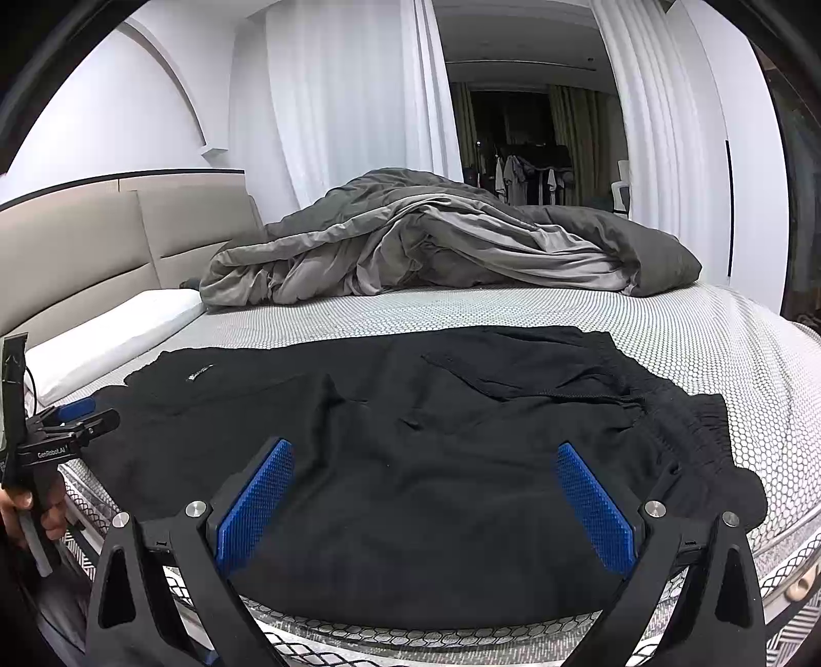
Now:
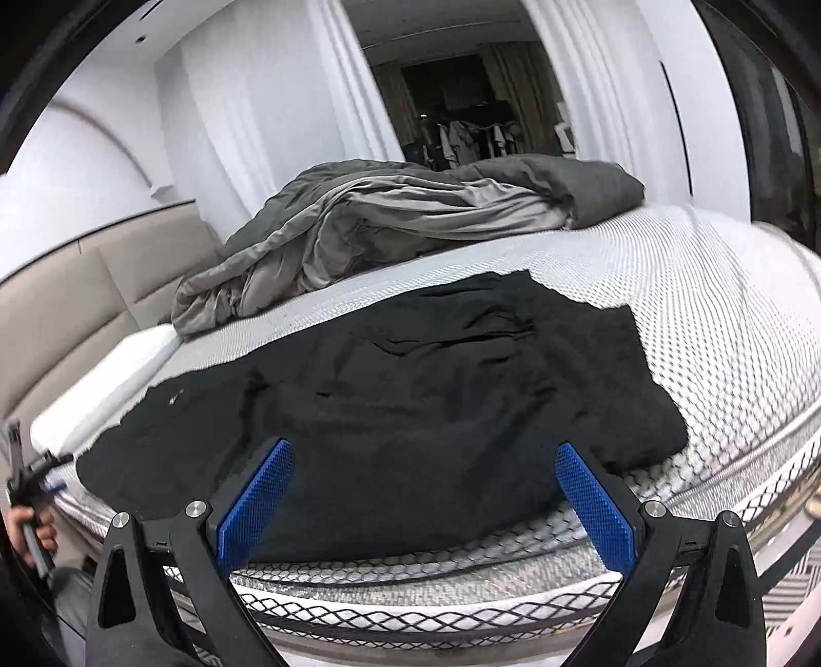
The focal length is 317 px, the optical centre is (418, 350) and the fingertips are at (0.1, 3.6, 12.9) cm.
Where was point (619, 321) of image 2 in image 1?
[712, 409]
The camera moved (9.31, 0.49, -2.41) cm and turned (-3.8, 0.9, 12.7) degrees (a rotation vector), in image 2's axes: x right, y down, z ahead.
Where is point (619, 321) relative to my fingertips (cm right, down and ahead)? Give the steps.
Match in image 1: (712, 409)
Lens distortion: too large to triangulate
Depth by eye ≈ 19.8 cm
Right of the camera ≈ 14.7 cm
Down from the camera ≈ -2.1 cm
Offset = (right, down, depth) - fingertips = (14.7, -2.1, 19.8) - (0.1, 3.6, 12.9) = (14.6, -5.7, 6.9) cm
Between the fingers? no
